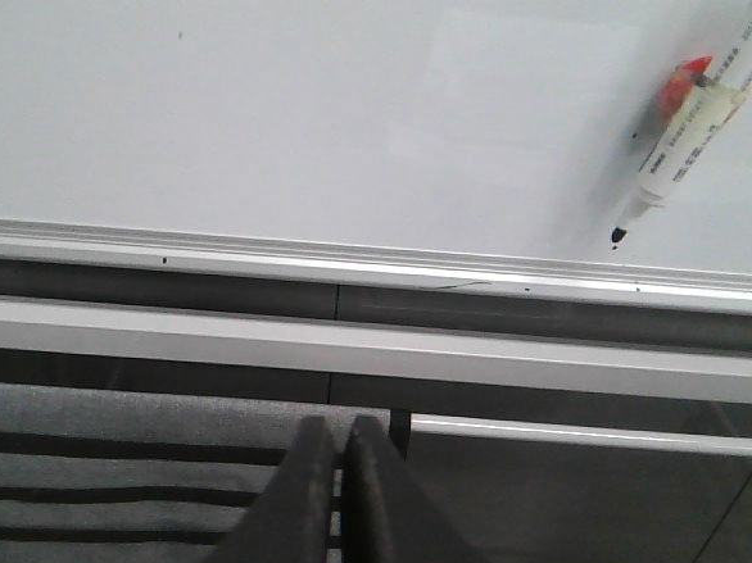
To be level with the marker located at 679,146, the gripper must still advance 0.135m.
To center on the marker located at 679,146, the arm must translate right.
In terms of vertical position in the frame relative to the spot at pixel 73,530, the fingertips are further up.
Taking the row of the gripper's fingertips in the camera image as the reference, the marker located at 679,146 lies above it.
